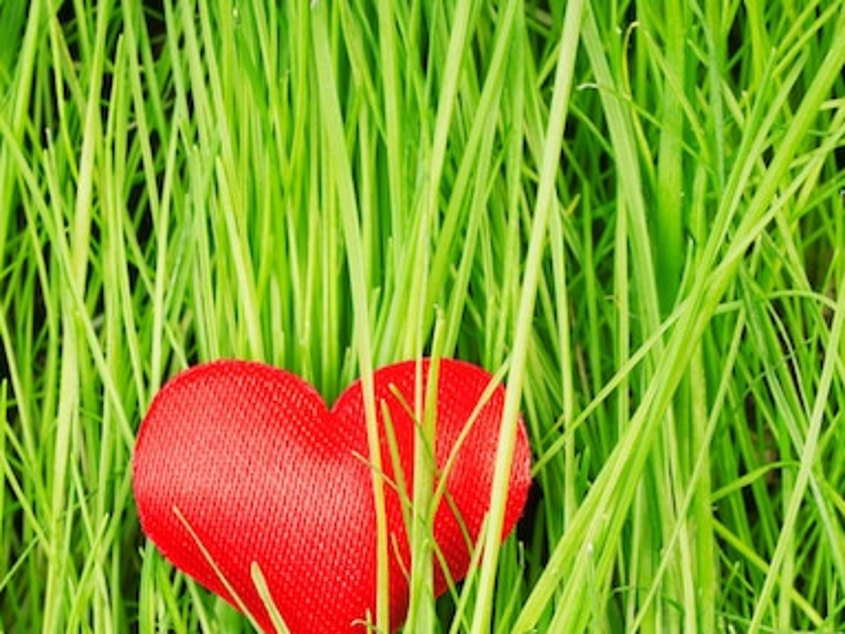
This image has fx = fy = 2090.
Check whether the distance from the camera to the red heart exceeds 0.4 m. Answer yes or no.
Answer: no
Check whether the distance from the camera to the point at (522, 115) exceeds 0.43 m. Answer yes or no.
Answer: no
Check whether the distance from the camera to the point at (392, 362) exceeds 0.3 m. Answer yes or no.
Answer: no
